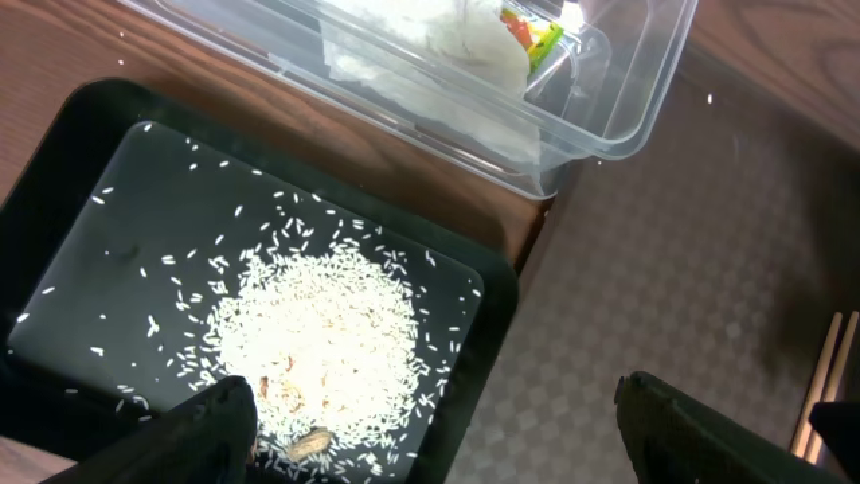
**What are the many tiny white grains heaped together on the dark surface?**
They look like grains of uncooked rice.

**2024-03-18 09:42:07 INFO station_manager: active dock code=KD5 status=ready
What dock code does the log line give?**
The dock code is KD5.

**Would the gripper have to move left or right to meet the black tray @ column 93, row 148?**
left

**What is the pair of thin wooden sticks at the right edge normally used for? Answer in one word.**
Eating

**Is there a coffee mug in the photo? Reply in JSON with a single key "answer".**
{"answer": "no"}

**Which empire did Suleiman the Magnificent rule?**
The Ottoman Empire

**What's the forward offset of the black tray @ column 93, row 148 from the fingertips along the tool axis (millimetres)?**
180

